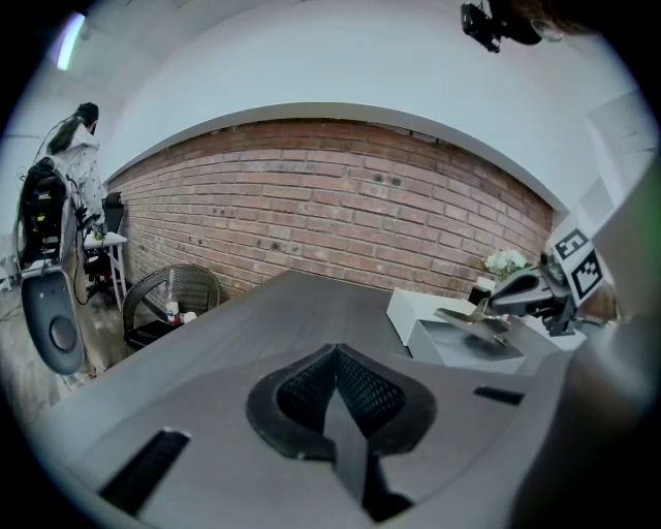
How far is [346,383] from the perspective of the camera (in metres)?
0.086

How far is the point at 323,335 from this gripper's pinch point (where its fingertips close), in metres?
0.199

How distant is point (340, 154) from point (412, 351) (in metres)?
0.703

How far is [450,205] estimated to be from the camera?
534 millimetres

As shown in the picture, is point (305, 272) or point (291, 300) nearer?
point (291, 300)

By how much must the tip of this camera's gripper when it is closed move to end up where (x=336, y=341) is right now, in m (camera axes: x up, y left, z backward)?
(-0.091, 0.001, -0.167)

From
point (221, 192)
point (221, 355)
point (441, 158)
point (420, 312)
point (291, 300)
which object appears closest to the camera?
point (221, 355)

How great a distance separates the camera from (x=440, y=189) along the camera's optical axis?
0.529 meters

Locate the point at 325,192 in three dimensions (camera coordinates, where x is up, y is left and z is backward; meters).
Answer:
(0.296, 0.028, -0.599)

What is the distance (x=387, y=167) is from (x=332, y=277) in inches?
20.00

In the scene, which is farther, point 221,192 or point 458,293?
point 221,192

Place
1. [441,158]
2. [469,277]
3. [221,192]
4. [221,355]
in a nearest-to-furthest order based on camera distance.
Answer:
[221,355]
[441,158]
[469,277]
[221,192]

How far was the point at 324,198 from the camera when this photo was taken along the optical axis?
605mm

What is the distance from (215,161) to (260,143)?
11.87 inches

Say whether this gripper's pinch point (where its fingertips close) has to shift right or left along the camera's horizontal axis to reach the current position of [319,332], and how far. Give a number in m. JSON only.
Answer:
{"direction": "left", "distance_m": 0.034}

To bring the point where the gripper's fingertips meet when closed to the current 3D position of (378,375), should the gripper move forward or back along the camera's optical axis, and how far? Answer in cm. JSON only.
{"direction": "back", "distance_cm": 4.5}

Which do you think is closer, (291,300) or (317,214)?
(291,300)

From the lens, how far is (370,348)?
0.881ft

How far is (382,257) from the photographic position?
2.013 feet

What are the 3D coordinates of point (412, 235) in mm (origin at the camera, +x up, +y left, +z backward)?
(122, -321, -580)

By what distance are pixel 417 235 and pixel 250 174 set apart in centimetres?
79.7

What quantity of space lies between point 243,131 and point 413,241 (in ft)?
3.226

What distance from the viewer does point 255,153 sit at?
23.81 inches

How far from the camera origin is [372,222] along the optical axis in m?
0.596

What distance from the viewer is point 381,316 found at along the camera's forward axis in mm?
405

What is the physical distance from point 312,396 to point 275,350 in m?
0.180

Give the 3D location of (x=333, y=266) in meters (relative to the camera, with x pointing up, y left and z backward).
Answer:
(-0.003, -0.002, -0.647)
